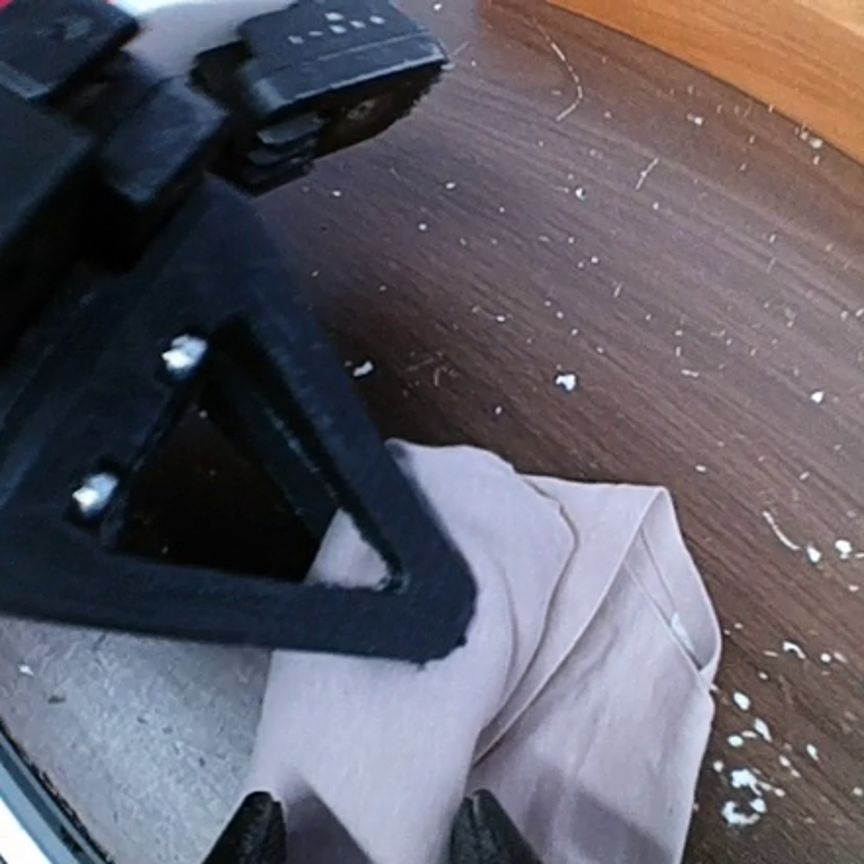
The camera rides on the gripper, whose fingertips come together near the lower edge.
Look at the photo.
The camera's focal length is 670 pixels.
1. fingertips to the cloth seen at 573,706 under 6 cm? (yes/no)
Yes
